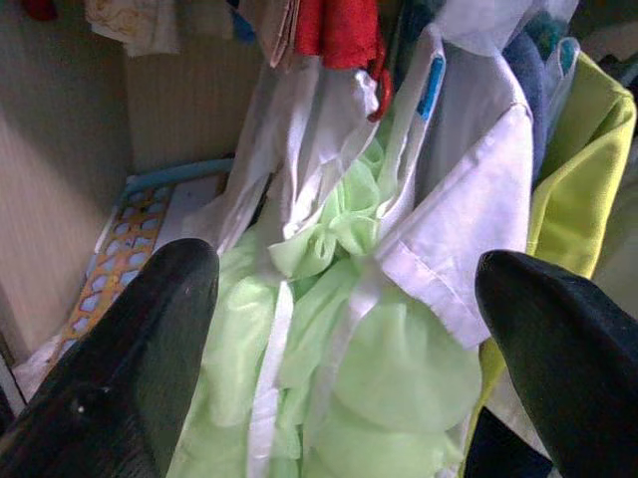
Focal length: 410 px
Prompt: Is the surface at [180, 191] or the surface at [535, 326] the nearer one?
Response: the surface at [535, 326]

Prompt: Can you tell how much farther the camera is from the surface at [449, 69] than from the surface at [531, 293]?
Response: 23.6 cm

Prompt: Please report the distance between the lens and the surface at [317, 303].
Response: 40.4 cm

Prompt: What's the depth to the surface at [511, 234]?
Response: 31.2 cm

Prompt: distance from camera to the surface at [490, 52]?
Response: 29.8 cm

Prompt: Give the 3D distance separating the surface at [180, 191] and the surface at [490, 52].
Response: 56.8 cm

Prompt: Between the surface at [535, 326] and the surface at [449, 69], what's the distance?
Response: 28.8 cm

